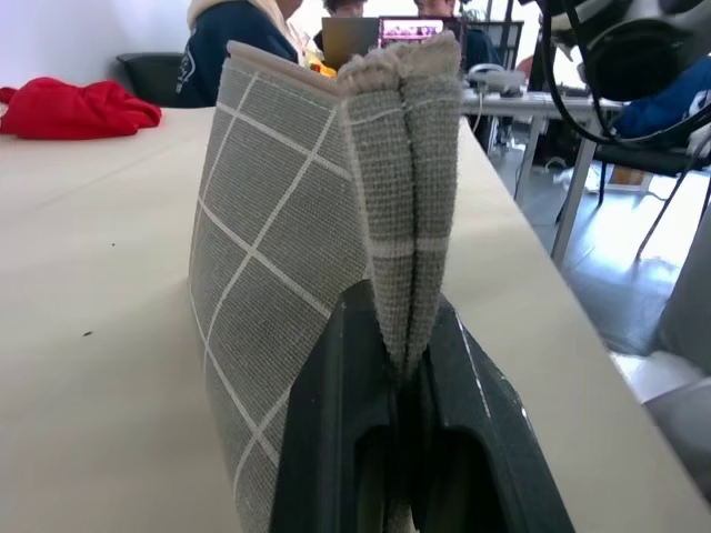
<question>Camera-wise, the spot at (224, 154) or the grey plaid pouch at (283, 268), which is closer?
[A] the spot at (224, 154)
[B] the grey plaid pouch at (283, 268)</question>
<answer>B</answer>
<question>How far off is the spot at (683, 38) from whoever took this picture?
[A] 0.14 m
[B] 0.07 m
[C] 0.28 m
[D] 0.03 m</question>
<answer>C</answer>
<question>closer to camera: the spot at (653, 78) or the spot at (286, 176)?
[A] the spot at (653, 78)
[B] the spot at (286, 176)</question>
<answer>B</answer>
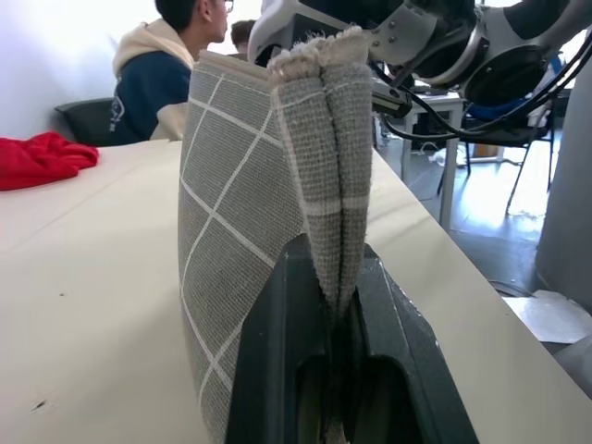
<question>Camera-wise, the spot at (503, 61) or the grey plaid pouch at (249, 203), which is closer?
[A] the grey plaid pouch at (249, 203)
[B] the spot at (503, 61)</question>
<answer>A</answer>
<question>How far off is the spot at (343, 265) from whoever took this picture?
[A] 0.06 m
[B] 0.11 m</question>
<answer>A</answer>
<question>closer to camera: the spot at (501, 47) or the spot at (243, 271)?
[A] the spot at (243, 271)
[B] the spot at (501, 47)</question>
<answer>A</answer>
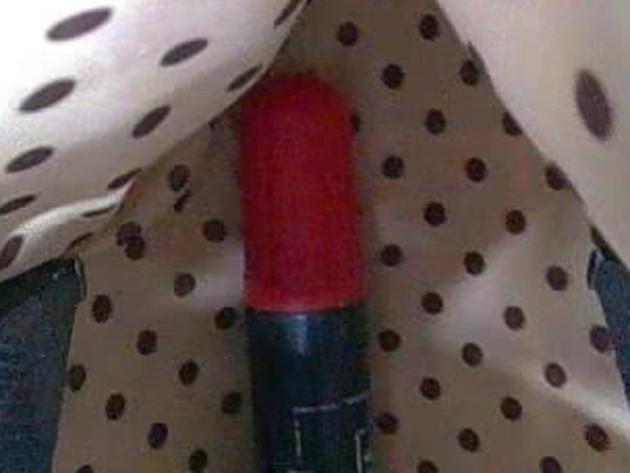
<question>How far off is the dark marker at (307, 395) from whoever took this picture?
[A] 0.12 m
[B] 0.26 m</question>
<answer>A</answer>
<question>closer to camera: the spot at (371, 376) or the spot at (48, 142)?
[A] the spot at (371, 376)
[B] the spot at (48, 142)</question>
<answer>B</answer>
